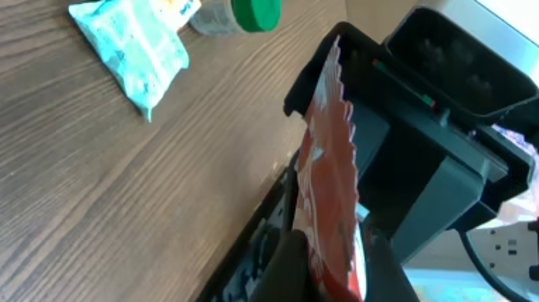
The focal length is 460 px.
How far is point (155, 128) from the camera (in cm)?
44.1
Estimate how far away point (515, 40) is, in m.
0.128
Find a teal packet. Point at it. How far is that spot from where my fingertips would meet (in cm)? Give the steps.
Where the fingertips would meet: at (323, 251), depth ≈ 9.5 cm
Teal packet: at (140, 48), depth ≈ 38.7 cm
Ahead = object depth - fingertip depth = 38.7 - 9.5 = 29.2 cm
Right of the fingertips ≈ -15.8 cm
Down from the fingertips ≈ -6.9 cm
Total distance = √(ahead² + right² + down²) = √(29.2² + (-15.8)² + (-6.9)²) = 33.9 cm
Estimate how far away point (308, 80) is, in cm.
20.8
